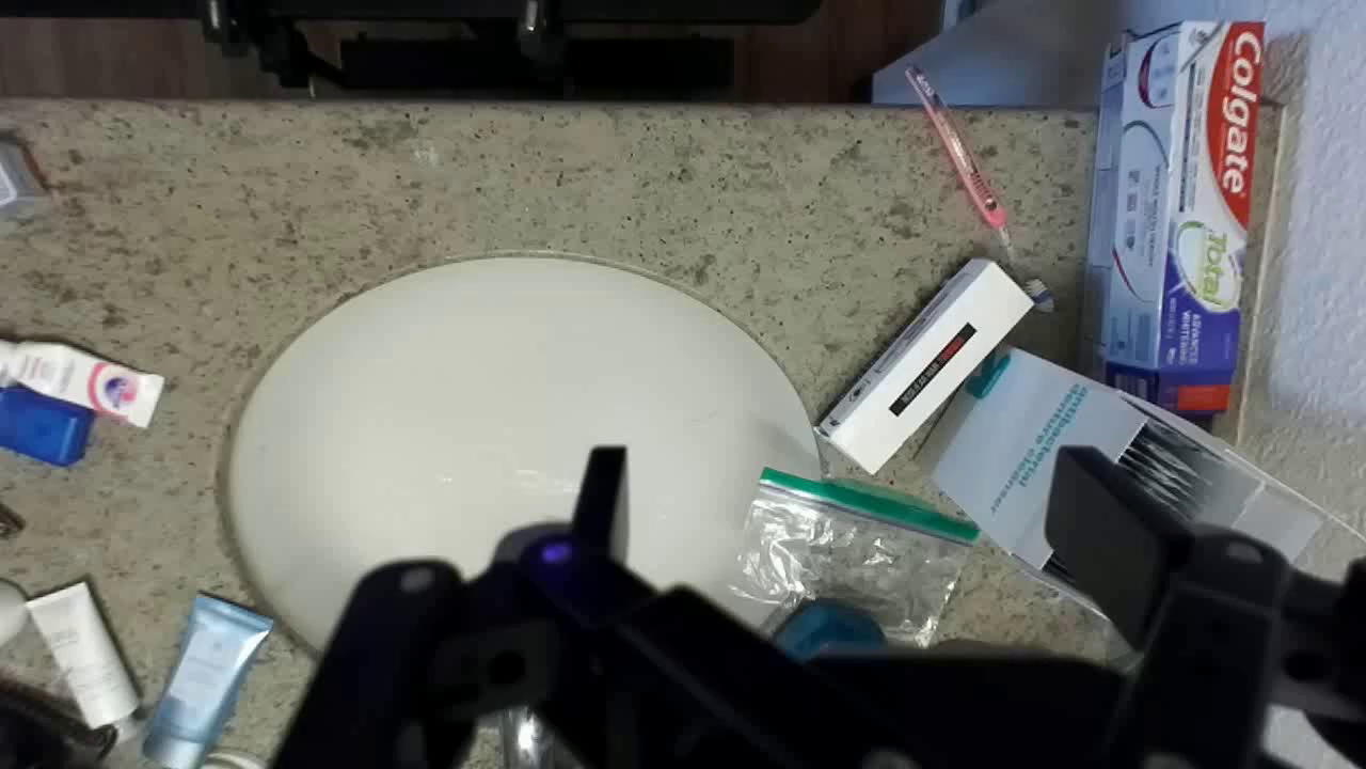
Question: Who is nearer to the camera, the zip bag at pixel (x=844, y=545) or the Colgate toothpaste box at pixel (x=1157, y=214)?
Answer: Colgate toothpaste box

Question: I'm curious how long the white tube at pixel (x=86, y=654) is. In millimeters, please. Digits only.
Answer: 107

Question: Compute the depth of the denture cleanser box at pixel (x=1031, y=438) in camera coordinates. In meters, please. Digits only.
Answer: 0.461

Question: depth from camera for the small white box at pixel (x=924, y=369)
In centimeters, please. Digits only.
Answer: 51.9

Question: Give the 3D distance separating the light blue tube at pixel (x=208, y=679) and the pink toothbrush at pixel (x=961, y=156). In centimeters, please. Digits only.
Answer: 62.5

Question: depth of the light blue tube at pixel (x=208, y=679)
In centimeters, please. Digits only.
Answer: 53.8

